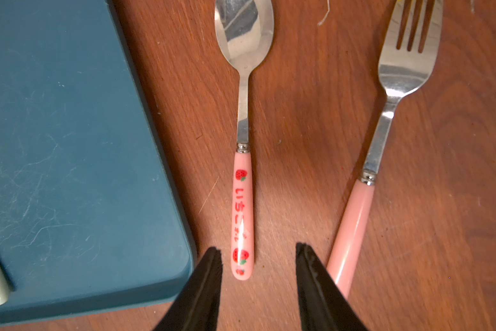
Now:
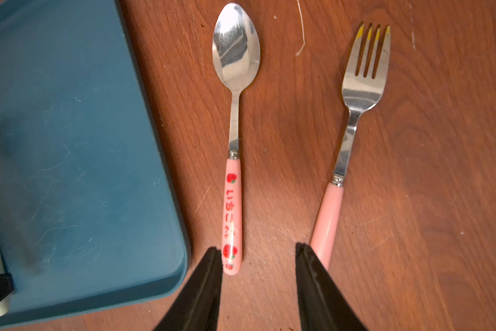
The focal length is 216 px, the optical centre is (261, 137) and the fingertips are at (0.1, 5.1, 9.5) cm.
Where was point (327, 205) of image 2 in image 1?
[354, 205]
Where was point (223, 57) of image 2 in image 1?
[227, 28]
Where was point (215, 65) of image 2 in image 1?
[219, 39]
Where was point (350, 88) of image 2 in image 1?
[392, 64]
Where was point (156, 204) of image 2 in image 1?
[155, 202]
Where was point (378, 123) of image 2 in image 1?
[420, 108]
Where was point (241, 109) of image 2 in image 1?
[251, 93]
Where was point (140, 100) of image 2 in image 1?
[131, 84]
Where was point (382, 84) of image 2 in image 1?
[431, 60]
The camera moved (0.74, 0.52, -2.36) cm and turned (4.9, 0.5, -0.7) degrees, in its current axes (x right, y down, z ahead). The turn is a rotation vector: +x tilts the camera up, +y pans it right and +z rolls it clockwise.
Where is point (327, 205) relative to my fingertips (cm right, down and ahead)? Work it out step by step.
In image 1: (354, 205)
Lens distortion: small
With the camera's turn undone = (354, 205) rotated by (-4.9, -0.5, 0.7) degrees = (354, 227)
Parallax in x = 354 - 327 = 27 px
Pixels from centre = 354 - 261 = 93 px
Depth = (focal length * move right - pixels from centre * move ahead) / parallax = (216 * 0.74 - 93 * (-2.36)) / 27 = (159.84 - (-219.48)) / 27 = 379.32 / 27 = 14.0 cm
Right of the camera: about 4.3 cm
Down from the camera: about 4.1 cm
From the fingertips = (right, down, depth) - fingertips = (4.3, 4.1, 14.0) - (0.1, 5.1, 9.5) = (4.2, -1.0, 4.5) cm
Between the fingers? no
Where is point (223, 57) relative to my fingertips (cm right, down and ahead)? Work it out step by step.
In image 1: (227, 28)
Lens distortion: small
With the camera's turn undone = (227, 28) rotated by (-4.9, -0.5, 0.7) degrees = (228, 50)
Parallax in y = 50 - 57 = -7 px, too small to triangulate
Estimated depth: about 14.8 cm
Right of the camera: about -2.6 cm
Down from the camera: about -5.1 cm
From the fingertips = (right, down, depth) - fingertips = (-2.6, -5.1, 14.8) - (0.1, 5.1, 9.5) = (-2.7, -10.2, 5.3) cm
Between the fingers? no
